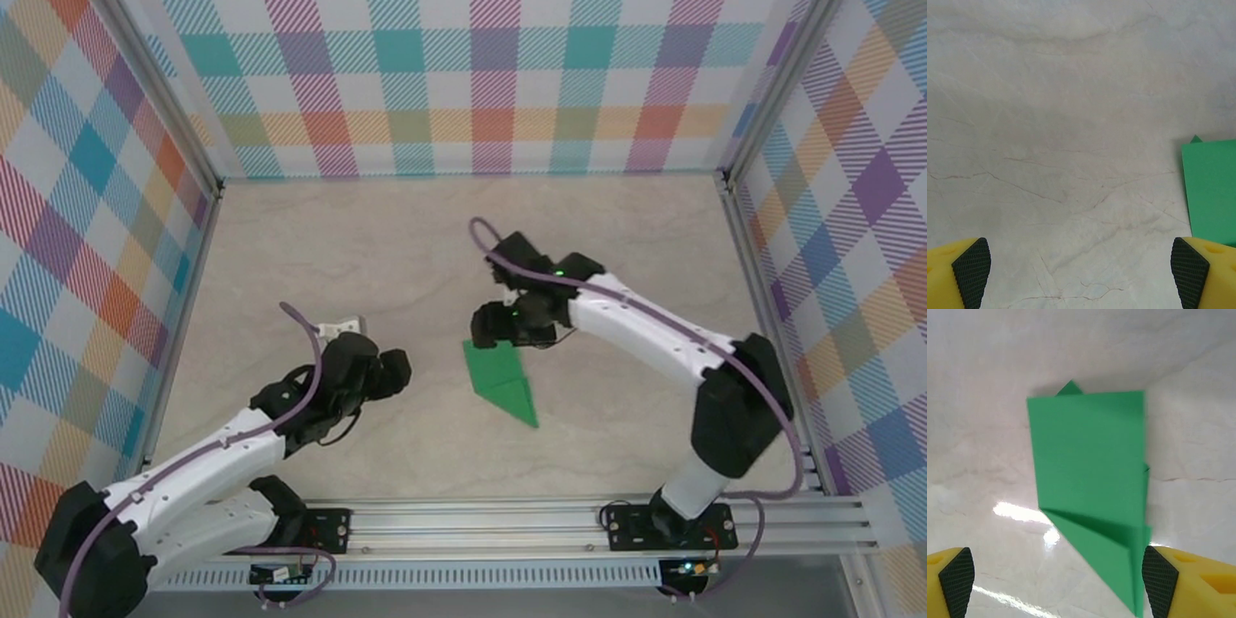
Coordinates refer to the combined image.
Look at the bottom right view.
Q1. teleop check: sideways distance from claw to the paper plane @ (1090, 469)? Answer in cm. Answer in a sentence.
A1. Measured left/right from the fingertips, the paper plane @ (1090, 469) sits 2.7 cm to the right.

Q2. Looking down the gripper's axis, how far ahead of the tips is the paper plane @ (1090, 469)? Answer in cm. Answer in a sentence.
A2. The along-axis distance from the fingertips to the paper plane @ (1090, 469) works out to 10.9 cm.

